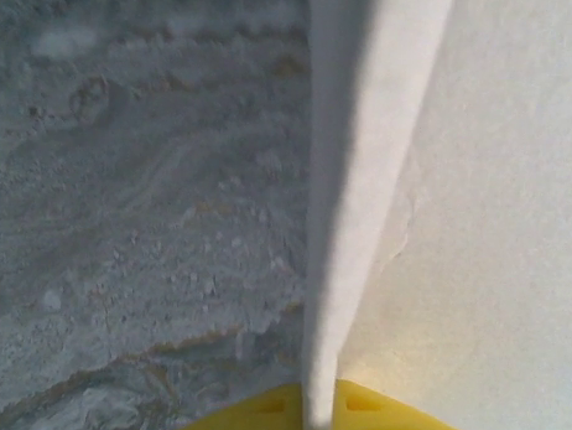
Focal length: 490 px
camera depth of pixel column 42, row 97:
215 mm.
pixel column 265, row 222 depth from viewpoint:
187 mm.
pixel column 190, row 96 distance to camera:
191 mm.
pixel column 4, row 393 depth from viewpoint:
244 mm.
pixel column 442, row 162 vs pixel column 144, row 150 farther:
Pixel column 144, row 150.
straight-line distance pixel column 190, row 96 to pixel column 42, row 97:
72 mm.
